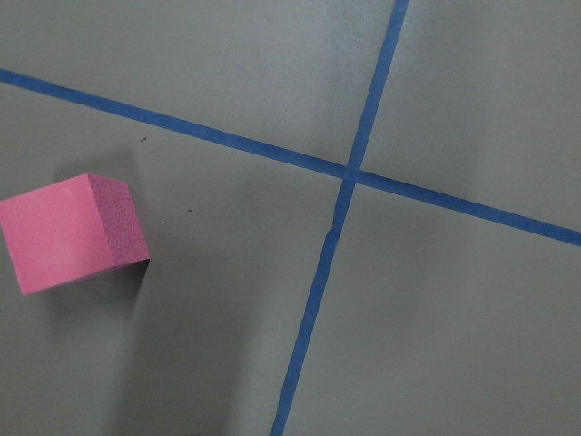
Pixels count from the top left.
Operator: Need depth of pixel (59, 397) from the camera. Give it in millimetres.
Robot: 315
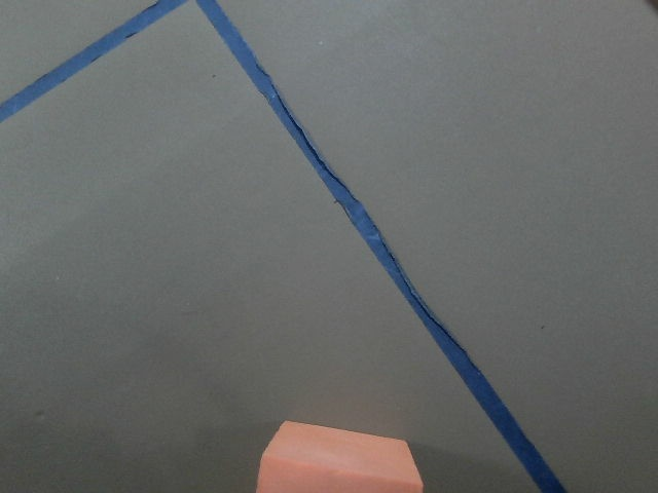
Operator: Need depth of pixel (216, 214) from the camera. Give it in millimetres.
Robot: 258
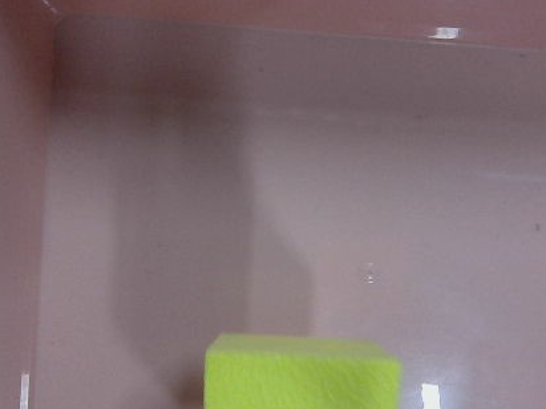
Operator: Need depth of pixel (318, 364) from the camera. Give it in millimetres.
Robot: 228
